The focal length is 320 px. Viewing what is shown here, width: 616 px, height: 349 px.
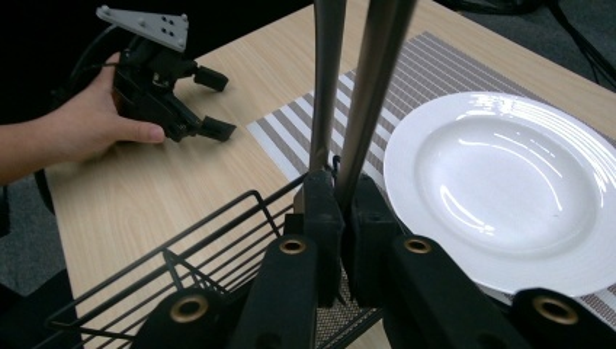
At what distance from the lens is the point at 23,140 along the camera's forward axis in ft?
0.987

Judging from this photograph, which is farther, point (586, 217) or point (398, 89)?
point (398, 89)

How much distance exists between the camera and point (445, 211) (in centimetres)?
29.4

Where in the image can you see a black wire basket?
[182,255]

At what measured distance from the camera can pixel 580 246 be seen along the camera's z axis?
0.818ft

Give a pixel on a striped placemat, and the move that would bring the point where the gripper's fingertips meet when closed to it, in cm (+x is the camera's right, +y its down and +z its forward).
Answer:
(289, 137), offset (-3.0, -5.0, 26.0)

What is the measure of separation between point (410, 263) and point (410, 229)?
8.09 inches

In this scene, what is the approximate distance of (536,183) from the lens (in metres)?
0.301

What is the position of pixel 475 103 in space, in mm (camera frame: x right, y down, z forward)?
(177, -74, 331)

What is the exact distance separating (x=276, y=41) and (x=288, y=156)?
220 millimetres

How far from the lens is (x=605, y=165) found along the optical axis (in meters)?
0.279

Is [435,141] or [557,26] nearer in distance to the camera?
[435,141]

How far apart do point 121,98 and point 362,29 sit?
34.3 centimetres

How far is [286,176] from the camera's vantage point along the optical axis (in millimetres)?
342

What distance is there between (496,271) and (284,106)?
28.5cm

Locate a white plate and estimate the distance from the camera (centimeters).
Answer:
(507, 189), 30.1 centimeters

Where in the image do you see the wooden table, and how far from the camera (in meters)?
(138, 197), 0.344 meters

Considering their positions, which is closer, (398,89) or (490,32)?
(398,89)

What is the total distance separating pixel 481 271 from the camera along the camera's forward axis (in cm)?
23.9

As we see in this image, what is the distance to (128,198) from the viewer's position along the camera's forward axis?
34.3cm

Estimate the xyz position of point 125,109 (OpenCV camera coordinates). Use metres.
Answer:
(-0.201, -0.071, 0.347)
